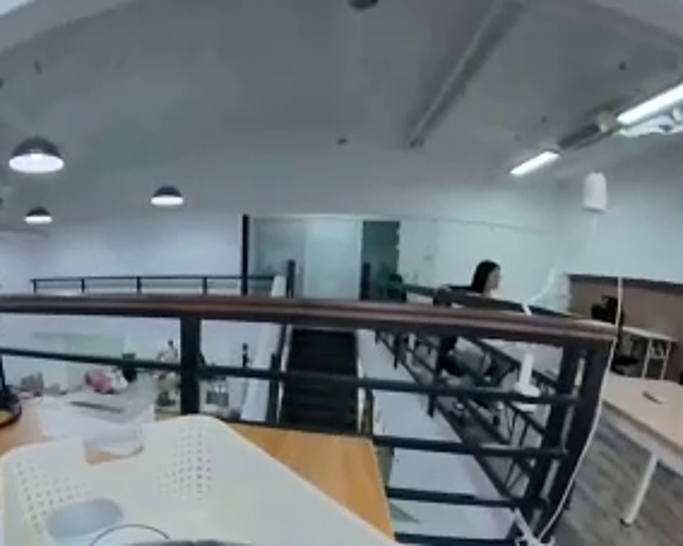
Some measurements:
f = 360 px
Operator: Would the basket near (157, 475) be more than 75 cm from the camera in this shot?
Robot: no
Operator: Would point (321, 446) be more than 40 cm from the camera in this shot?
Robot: yes
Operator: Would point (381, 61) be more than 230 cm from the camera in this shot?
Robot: yes
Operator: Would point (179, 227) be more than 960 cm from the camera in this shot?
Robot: no
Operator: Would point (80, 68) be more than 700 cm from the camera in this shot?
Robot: no
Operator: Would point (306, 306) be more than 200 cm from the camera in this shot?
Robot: no
